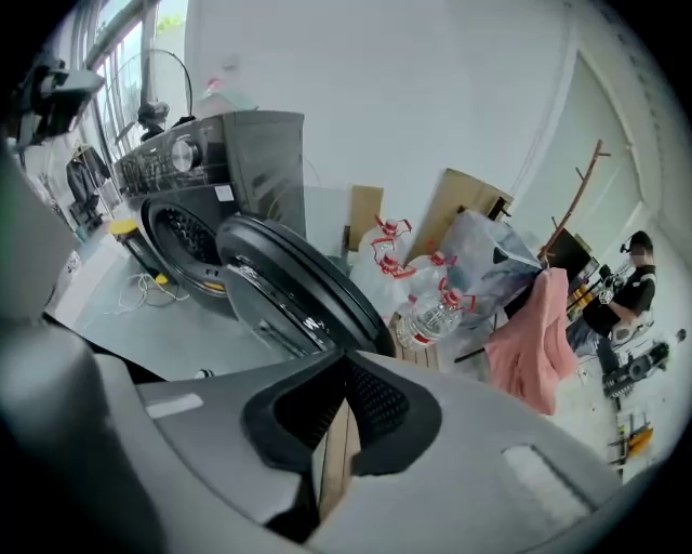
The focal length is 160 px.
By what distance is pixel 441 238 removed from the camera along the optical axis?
112.8 centimetres

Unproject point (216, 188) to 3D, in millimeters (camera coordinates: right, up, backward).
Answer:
(-276, 180, -273)

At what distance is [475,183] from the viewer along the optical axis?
0.797 metres

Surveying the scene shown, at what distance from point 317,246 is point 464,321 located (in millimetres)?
1292

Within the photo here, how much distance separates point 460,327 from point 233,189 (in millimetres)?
1627

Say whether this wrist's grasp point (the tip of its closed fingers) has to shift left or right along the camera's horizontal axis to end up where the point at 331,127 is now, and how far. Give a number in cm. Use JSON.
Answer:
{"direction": "left", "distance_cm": 7.3}

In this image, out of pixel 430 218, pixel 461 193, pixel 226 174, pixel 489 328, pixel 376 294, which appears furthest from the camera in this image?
pixel 489 328

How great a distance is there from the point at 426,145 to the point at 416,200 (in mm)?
341

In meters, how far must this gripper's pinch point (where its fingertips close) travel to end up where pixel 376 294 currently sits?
0.558

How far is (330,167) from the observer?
2.864ft

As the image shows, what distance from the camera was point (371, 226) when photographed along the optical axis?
1.119 metres

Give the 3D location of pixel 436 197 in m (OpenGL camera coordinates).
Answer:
(0.584, 0.491, -0.932)

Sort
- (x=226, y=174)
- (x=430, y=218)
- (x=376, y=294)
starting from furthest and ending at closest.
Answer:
(x=430, y=218), (x=376, y=294), (x=226, y=174)

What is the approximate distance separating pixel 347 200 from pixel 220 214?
2.696ft

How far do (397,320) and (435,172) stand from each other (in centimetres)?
98.0

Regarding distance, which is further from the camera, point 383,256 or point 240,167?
point 383,256

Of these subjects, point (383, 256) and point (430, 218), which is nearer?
point (383, 256)

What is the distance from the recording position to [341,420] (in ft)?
2.004

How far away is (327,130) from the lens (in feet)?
2.372

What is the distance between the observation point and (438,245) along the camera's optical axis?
117.4cm

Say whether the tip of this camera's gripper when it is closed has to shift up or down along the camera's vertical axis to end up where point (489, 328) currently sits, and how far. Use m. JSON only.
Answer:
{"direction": "down", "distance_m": 0.464}

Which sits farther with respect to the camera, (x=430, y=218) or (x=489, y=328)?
(x=489, y=328)

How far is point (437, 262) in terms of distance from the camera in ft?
2.736

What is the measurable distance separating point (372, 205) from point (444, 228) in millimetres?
565

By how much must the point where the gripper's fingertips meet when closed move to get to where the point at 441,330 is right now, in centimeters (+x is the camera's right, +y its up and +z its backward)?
(47.9, -23.2, -61.5)

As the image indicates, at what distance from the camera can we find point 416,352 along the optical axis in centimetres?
94.0

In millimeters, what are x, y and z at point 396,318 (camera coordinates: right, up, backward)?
(346, -317, -1089)
